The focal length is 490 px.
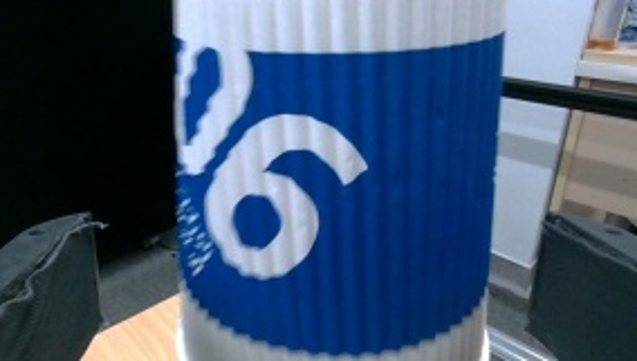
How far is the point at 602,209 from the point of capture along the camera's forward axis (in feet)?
4.627

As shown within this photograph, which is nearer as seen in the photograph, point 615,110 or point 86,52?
point 615,110

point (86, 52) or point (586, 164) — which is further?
point (586, 164)

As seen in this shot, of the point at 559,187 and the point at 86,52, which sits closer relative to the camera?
the point at 86,52

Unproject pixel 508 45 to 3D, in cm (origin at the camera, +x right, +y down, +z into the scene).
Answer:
(51.5, -36.7, 140.3)

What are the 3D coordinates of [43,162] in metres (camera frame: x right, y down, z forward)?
(-0.685, -0.046, 1.158)

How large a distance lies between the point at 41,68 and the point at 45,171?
0.838 ft

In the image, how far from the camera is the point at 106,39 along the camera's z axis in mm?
1188

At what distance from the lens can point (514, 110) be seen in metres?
1.471

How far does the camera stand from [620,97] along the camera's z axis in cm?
102.2

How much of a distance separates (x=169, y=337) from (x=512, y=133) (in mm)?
1247

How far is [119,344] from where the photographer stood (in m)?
0.524

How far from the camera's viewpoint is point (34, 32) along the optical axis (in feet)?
3.456

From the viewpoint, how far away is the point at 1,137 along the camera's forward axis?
41.95 inches

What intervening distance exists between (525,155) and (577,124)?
0.159 metres

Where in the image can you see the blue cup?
(344,191)

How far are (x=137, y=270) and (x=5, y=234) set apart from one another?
455mm

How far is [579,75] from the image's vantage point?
1.307 meters
